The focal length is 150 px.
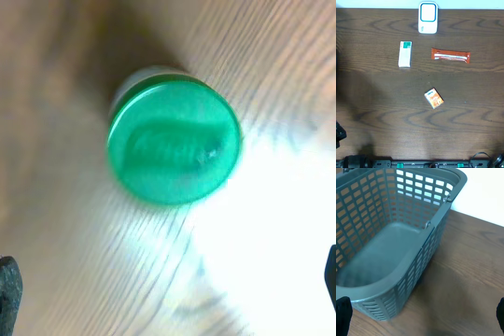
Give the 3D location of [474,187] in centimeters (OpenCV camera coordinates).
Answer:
(23.4, -27.6, 64.3)

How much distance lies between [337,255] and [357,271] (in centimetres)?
7.9

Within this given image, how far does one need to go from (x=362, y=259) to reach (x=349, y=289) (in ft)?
1.160

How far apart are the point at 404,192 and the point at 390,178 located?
0.064 m

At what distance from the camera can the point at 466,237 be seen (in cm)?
64.0

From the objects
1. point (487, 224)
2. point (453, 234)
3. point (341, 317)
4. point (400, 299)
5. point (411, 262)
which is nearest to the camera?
point (341, 317)

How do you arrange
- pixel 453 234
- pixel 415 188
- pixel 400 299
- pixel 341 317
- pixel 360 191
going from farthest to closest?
pixel 453 234 → pixel 415 188 → pixel 360 191 → pixel 400 299 → pixel 341 317

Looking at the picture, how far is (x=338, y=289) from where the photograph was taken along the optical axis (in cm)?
17.9

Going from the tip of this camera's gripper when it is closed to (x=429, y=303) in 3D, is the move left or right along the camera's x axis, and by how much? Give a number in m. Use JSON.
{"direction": "right", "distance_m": 0.026}

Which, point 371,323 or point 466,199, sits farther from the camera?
point 466,199

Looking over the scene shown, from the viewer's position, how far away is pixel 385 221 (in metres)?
0.606

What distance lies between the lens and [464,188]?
66.5cm

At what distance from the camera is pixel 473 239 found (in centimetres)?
63.2

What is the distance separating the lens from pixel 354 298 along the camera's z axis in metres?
0.173

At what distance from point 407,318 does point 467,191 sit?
22.52 inches

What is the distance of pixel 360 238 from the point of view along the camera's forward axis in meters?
0.509

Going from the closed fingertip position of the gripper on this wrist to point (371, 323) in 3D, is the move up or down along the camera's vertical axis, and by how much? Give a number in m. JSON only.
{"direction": "down", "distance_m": 0.161}

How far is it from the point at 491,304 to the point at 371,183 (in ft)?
1.725

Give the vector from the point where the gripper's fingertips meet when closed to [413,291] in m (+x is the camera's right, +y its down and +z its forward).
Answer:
(-0.022, 0.090, 0.383)

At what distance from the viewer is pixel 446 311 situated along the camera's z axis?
0.439 metres

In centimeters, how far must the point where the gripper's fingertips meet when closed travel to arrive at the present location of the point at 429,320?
36.5

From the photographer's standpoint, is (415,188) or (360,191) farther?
(415,188)

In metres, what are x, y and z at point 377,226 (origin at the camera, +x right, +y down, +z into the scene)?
(-0.159, -0.095, 0.570)

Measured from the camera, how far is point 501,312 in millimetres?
91

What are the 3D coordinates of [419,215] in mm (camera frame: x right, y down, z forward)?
(0, -136, 565)

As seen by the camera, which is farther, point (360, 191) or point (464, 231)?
point (464, 231)

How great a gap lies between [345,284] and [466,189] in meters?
0.605
